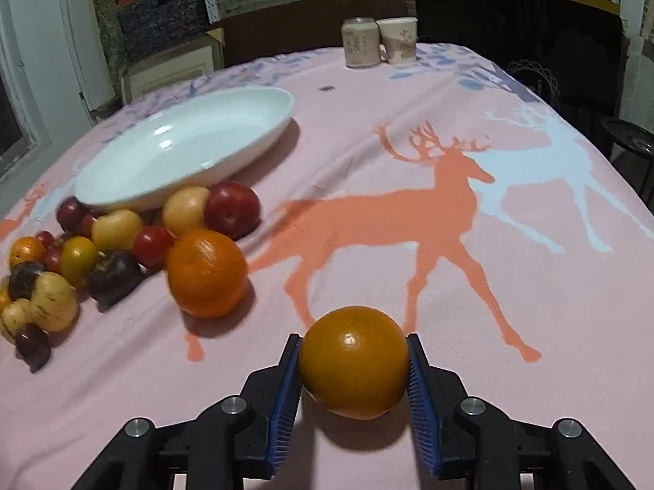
Q1. From the pink deer-print cloth at (426, 193), is the fruit at (354, 360) down or up in the frame?
A1. down

Q2. width of the fruit at (354, 360) less than 8 cm?
A2. yes

Q3. The pink deer-print cloth at (426, 193) is the goal: which vertical direction on screen gets the paper cup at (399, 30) there?
A3. down

Q4. Destination is the fruit at (354, 360). Moving the pink deer-print cloth at (426, 193) there: closer to the camera or farther from the camera?
A4. closer

Q5. With the paper cup as the destination, does the pink deer-print cloth at (426, 193) travel closer to the camera or farther from the camera?
A5. farther

Q6. Right or left? Which way must the pink deer-print cloth at (426, 193) be moved for it to appear horizontally centred in the photo?
A6. left

